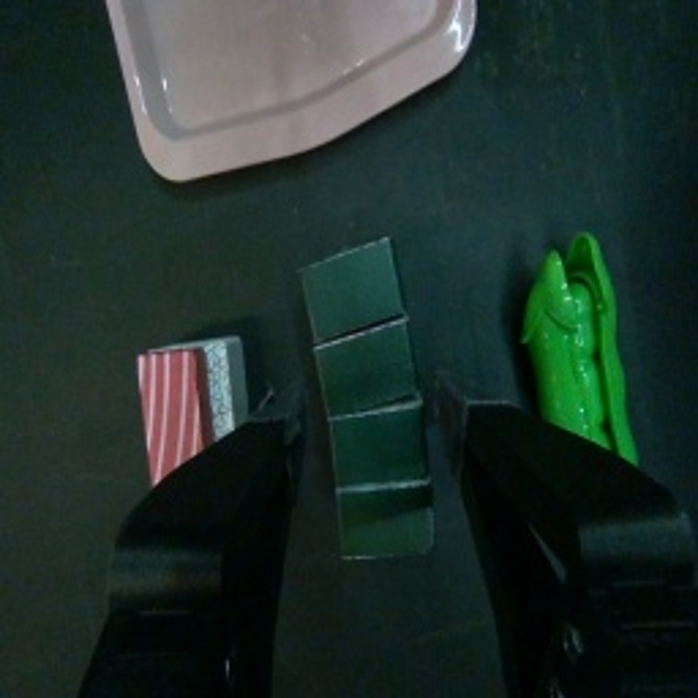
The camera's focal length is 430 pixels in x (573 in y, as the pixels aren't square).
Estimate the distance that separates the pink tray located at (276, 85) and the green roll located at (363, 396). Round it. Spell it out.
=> Eleven centimetres.
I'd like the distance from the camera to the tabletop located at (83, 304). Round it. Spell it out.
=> Twenty centimetres.
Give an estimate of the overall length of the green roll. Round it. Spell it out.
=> Three centimetres.
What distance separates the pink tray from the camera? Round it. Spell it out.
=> Eighteen centimetres.
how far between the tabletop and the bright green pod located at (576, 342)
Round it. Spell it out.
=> Twenty-one centimetres.
